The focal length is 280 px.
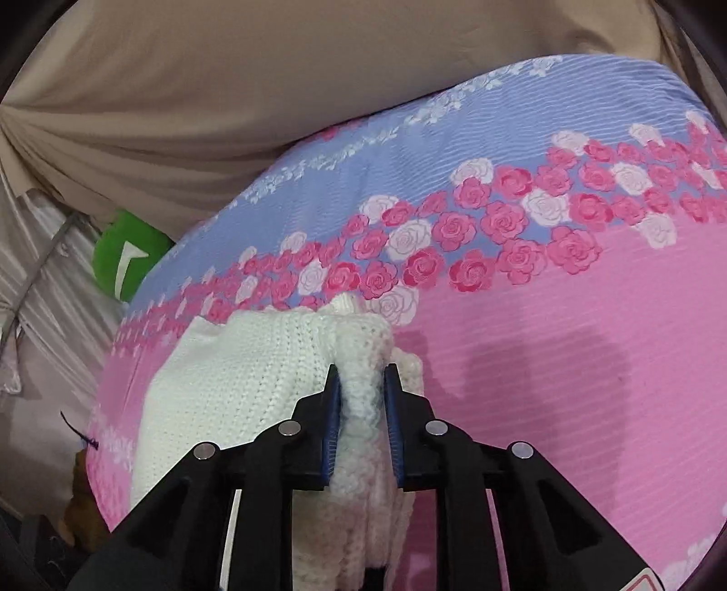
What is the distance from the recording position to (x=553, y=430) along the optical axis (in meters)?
0.099

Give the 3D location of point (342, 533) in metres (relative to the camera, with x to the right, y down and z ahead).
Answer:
(-0.008, 0.083, 0.077)

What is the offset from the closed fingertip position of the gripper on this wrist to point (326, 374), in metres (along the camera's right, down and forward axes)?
(-0.020, -0.003, 0.001)

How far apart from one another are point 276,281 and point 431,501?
0.232 m

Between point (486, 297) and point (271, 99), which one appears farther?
point (271, 99)

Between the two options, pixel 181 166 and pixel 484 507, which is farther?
pixel 181 166

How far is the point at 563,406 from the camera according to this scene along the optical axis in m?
0.102

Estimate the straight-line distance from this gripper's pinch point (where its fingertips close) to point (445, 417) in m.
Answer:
0.045

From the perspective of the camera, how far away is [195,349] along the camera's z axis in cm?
20.3

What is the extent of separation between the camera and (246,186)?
56.1 cm

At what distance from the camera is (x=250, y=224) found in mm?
374

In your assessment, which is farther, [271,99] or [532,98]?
[271,99]

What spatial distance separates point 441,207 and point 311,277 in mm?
123

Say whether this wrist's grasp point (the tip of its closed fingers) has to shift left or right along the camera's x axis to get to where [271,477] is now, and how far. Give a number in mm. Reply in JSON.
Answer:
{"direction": "left", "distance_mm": 25}

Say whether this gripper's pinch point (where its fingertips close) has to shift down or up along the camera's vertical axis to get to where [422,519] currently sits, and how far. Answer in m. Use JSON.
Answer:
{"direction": "down", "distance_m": 0.069}

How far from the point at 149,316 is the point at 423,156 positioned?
1.996 ft

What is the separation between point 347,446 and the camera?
0.097 m

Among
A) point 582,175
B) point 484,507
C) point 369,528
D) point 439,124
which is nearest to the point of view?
point 484,507

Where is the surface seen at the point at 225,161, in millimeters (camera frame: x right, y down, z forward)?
(-293, -302, 481)

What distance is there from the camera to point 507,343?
0.133m

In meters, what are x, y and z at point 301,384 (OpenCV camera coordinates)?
(-0.031, 0.039, 0.130)

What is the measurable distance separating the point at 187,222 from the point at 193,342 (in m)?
0.621

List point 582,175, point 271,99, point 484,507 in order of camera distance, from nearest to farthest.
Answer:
point 484,507 → point 582,175 → point 271,99

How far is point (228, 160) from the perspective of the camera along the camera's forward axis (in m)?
0.479

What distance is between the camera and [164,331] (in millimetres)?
396

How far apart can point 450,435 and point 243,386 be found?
0.113m
